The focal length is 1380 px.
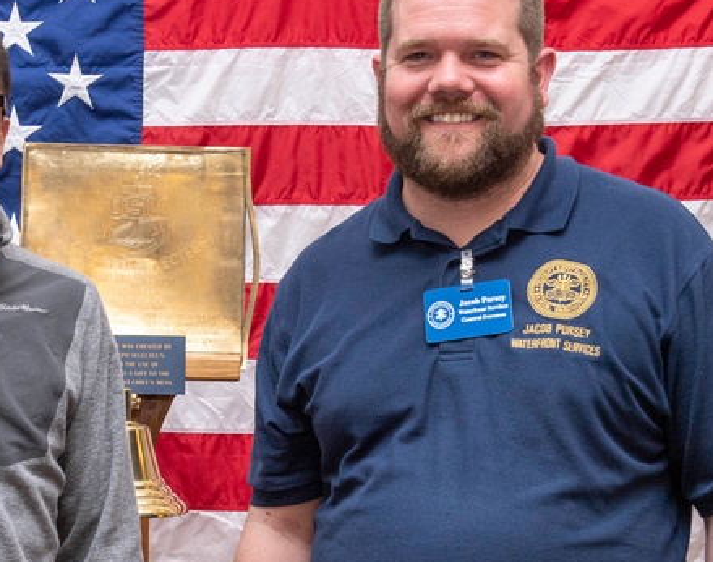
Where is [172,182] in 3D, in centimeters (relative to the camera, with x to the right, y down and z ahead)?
(-28, -15, 209)

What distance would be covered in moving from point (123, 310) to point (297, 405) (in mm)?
559

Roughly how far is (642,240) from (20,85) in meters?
1.44

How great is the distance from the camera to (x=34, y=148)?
2.06 m

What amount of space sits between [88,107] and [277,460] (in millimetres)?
1177

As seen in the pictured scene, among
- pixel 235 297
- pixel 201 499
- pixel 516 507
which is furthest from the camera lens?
pixel 201 499

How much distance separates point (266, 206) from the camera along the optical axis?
8.47 feet

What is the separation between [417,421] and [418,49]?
1.29 feet

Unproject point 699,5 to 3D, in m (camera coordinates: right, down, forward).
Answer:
(0.63, -0.51, 2.71)

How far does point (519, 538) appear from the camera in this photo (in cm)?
133

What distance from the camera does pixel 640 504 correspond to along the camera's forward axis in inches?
54.6

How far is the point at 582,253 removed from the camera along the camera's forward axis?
1.43m

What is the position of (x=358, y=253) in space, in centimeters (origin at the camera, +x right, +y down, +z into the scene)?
(0, -3, 155)

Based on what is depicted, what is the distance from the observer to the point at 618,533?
1355mm

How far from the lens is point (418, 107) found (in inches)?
58.0

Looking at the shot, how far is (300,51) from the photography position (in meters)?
2.60

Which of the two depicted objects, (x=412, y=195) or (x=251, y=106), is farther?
(x=251, y=106)

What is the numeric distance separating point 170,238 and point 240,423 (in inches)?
22.7

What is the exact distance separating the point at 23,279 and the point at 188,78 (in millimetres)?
1071

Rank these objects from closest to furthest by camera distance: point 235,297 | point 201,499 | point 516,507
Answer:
1. point 516,507
2. point 235,297
3. point 201,499

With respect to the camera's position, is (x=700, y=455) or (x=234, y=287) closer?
(x=700, y=455)

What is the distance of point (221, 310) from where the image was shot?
81.4 inches

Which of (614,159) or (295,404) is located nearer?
(295,404)
